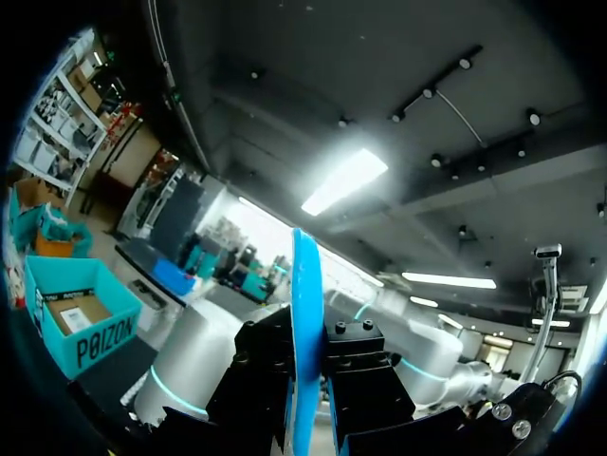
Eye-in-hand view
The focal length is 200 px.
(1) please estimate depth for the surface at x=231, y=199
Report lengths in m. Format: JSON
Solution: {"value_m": 4.68}
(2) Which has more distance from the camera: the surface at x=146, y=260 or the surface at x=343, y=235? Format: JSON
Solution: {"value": "surface at x=343, y=235"}
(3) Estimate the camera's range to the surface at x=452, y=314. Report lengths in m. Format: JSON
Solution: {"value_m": 4.65}
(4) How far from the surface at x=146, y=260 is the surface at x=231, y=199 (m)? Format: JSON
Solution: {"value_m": 3.60}
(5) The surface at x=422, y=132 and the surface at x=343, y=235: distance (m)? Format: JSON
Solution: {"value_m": 3.35}
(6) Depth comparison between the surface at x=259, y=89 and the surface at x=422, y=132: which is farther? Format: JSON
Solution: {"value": "surface at x=259, y=89"}
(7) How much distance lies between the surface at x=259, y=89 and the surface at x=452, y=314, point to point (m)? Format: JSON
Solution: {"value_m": 7.26}
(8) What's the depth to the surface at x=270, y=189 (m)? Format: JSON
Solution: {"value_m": 4.66}
